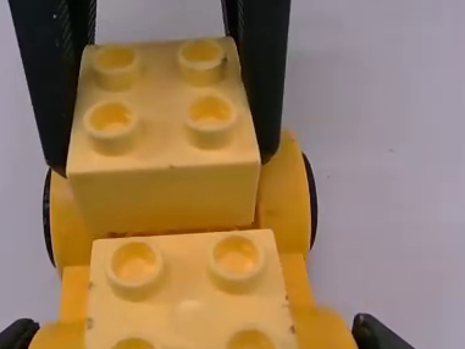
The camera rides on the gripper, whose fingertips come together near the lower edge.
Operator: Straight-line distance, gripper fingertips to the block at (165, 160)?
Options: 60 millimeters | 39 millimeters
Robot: 39 millimeters
